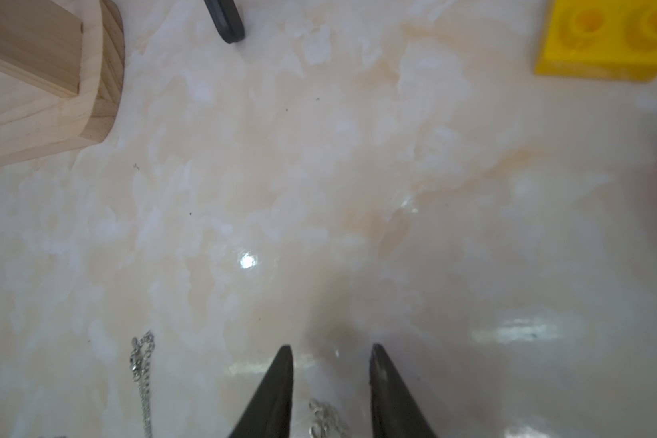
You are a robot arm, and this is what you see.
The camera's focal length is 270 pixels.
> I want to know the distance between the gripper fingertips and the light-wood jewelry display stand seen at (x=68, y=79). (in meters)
0.192 m
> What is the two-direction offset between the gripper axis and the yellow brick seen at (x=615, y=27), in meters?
0.085 m right; 0.098 m up
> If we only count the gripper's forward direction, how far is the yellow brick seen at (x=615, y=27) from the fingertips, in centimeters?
3.3 cm
